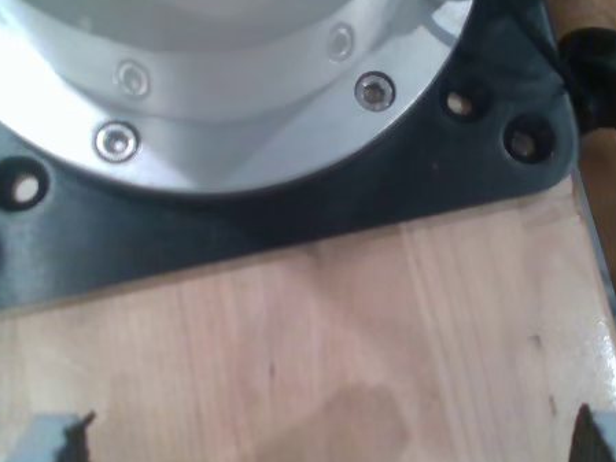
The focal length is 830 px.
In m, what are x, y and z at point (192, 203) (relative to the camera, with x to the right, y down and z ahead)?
(-0.023, -0.005, 0.168)

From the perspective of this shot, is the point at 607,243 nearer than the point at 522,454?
No

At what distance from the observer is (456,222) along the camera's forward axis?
190 mm

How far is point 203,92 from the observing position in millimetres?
120

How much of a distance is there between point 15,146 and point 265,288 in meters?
0.059

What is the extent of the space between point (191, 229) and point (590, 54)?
9.6 cm

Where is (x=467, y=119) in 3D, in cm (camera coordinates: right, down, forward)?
(3.4, -2.3, 17.5)

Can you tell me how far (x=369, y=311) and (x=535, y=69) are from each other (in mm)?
67

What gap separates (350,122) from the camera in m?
0.165

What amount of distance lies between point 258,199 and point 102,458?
2.54 inches

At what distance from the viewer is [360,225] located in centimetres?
18.5

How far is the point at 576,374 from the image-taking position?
0.613ft

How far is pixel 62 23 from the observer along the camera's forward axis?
0.329ft

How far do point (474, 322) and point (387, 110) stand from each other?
0.174 feet

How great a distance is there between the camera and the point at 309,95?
0.136 meters

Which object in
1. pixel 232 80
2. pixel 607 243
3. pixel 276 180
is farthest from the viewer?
pixel 607 243

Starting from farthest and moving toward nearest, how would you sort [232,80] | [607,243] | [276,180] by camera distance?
[607,243] > [276,180] > [232,80]

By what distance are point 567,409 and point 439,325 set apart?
34 mm

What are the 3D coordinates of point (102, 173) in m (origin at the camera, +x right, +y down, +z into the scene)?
(-0.040, -0.011, 0.166)

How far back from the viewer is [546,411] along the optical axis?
18.6cm

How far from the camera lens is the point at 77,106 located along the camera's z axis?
0.140 metres

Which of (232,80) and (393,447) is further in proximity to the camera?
(393,447)

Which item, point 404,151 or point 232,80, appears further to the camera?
point 404,151
